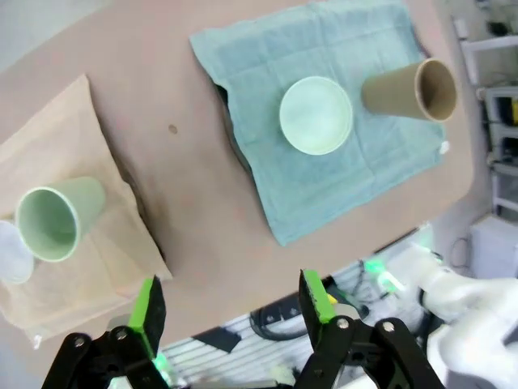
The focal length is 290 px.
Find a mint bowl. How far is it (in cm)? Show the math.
Location: (316, 115)
Edges: (316, 76), (316, 155)
Size in pixels = 155 - 76 = 79 px
Actual size ≈ 11.5 cm
Depth = focal length * actual size / size in pixels = 290 * 11.5 / 79 = 42.2 cm
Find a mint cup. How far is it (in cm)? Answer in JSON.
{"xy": [53, 222], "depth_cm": 33.1}
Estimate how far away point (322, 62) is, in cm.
43.4
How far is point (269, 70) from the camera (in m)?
0.425
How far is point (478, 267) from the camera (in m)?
1.798
